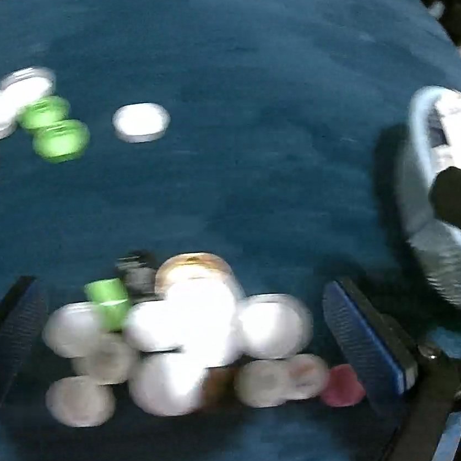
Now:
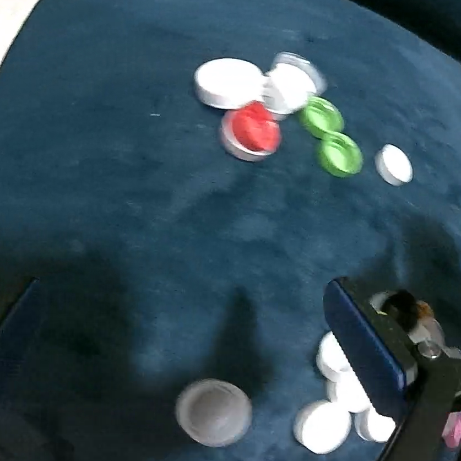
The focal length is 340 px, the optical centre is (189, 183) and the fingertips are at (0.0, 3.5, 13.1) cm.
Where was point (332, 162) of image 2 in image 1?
[50, 152]
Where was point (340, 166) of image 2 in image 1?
[61, 152]
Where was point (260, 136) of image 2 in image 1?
out of view
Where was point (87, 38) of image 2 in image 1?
out of view
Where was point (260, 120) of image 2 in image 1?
out of view
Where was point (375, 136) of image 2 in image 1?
[122, 102]
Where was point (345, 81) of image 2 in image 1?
[91, 64]
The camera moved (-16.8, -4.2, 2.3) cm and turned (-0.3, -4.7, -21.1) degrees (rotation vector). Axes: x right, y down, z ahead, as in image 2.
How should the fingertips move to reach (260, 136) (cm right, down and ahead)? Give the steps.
Same point in image 1: out of view, so can't triangulate
Depth ≈ 19.6 cm
Right of the camera = (x − centre x) × depth ÷ focal length = (260 − 189) × 19.6 ÷ 340 = 4.1 cm
Down from the camera = (y − centre y) × depth ÷ focal length = (136 − 183) × 19.6 ÷ 340 = -2.7 cm
Offset = (right, down, depth) − fingertips = (4.1, -2.7, 19.6) − (0.0, 3.5, 13.1) = (4.1, -6.2, 6.5) cm
Between the fingers? no
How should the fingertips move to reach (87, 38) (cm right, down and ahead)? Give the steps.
Same point in image 1: out of view, so can't triangulate
Depth ≈ 21.1 cm
Right of the camera ≈ -7.0 cm
Down from the camera ≈ -10.0 cm
Offset = (right, down, depth) − fingertips = (-7.0, -10.0, 21.1) − (0.0, 3.5, 13.1) = (-7.0, -13.5, 8.0) cm
Between the fingers? no
